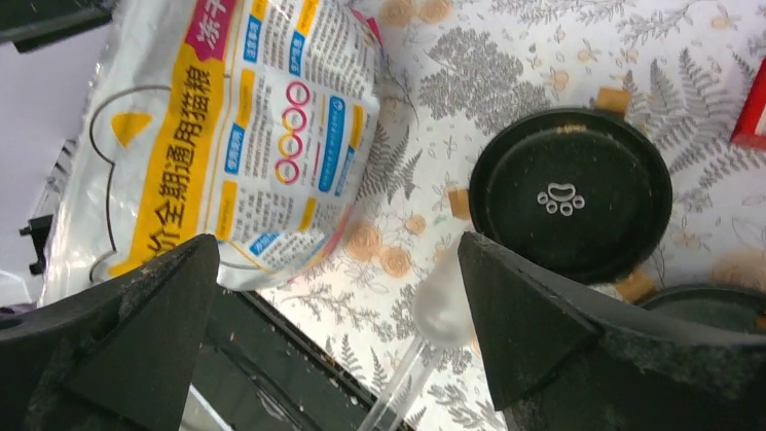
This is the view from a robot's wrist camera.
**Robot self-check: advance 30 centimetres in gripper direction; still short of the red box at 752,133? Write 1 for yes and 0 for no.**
0

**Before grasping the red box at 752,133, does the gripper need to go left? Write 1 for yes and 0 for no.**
0

